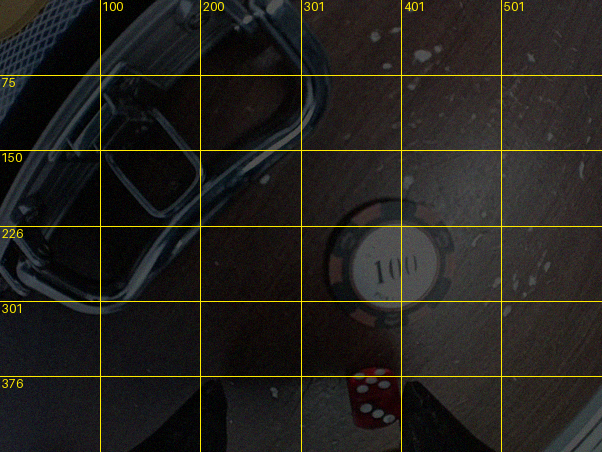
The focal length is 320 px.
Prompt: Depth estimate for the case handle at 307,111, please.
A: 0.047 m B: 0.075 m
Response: B

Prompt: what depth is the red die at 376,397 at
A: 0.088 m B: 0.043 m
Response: A

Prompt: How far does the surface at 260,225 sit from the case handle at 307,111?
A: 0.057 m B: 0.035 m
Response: B

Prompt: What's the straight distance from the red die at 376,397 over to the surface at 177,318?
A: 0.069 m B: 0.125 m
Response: A

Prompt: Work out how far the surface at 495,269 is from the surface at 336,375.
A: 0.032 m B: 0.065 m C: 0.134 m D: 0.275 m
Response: B

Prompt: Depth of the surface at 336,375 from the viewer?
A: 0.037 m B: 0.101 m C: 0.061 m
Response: B

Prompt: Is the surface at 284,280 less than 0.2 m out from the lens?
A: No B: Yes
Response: B

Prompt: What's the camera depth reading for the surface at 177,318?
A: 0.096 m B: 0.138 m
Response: A

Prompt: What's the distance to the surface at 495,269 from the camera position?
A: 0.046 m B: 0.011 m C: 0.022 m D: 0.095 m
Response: D

